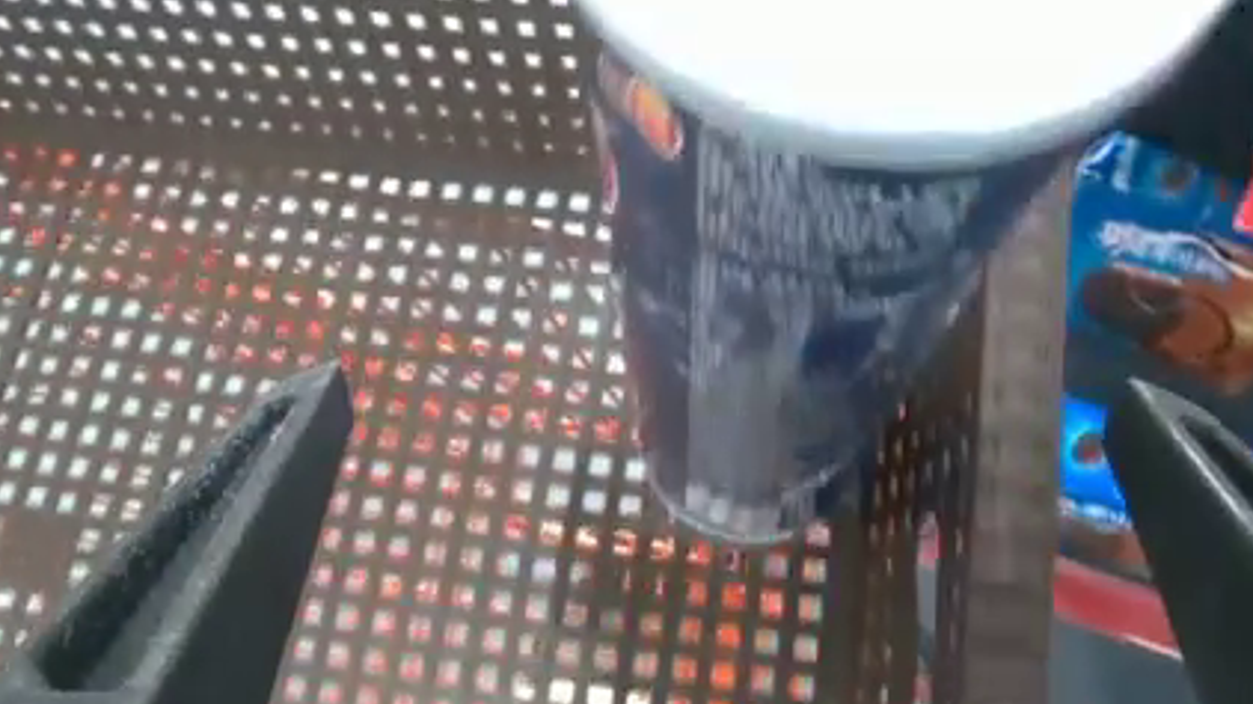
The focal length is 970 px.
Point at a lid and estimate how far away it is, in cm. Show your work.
Pixel: (892, 40)
Edge pixels: (607, 43), (1192, 43)
Size in pixels = 1192 - 607 = 585 px
Real size: about 5.4 cm
Depth = focal length * real size / size in pixels = 970 * 5.4 / 585 = 9.0 cm
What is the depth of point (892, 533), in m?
0.252
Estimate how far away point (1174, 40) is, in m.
0.087
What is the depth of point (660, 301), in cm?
14.3
